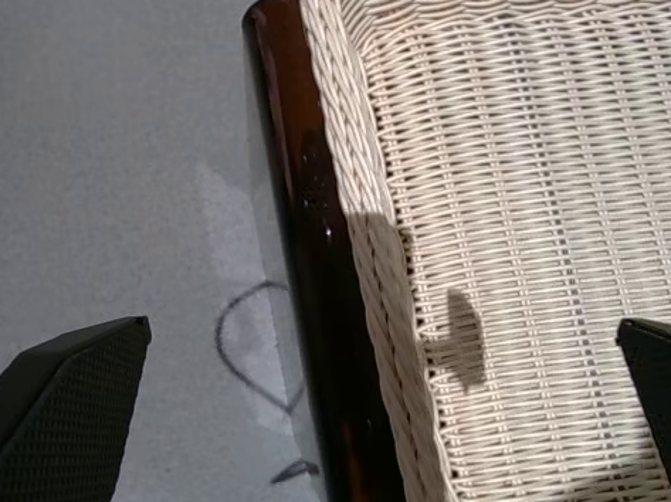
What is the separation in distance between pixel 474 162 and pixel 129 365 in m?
0.226

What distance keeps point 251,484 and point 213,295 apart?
0.714 feet

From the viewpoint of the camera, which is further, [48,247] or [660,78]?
[48,247]

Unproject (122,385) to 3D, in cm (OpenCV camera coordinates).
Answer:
(-3.9, 2.4, 9.9)

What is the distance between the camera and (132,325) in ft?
0.336

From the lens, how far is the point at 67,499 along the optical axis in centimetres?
7.8

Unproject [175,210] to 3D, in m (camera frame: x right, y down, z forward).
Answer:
(-0.187, -0.047, 0.647)

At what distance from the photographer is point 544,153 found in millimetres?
292

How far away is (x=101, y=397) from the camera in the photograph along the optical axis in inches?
3.56

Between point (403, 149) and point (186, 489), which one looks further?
point (186, 489)

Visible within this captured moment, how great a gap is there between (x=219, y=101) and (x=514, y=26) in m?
0.439

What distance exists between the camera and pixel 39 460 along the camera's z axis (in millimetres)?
71

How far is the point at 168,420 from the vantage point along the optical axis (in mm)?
618

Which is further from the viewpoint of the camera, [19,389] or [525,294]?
[525,294]

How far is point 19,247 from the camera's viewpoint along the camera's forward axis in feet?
2.121

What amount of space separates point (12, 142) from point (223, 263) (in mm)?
302

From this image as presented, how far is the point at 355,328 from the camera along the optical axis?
0.881 feet
